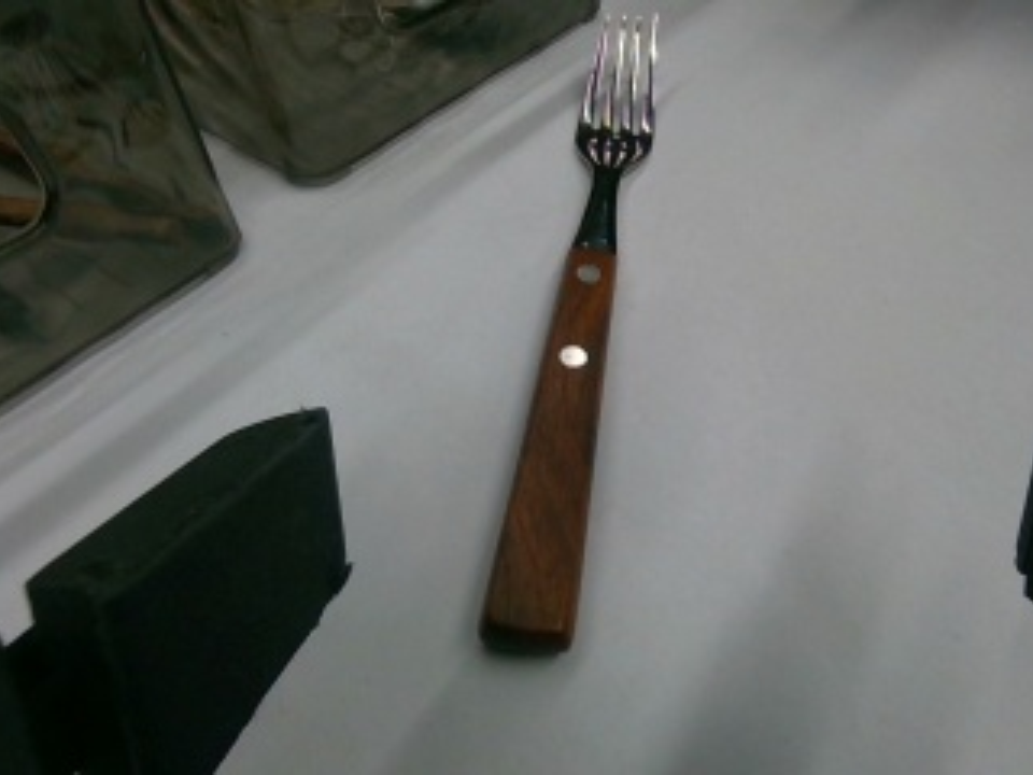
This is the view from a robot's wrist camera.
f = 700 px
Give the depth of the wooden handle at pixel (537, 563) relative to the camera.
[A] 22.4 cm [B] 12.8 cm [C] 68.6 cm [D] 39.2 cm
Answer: B
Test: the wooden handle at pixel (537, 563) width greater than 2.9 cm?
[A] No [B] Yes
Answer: A
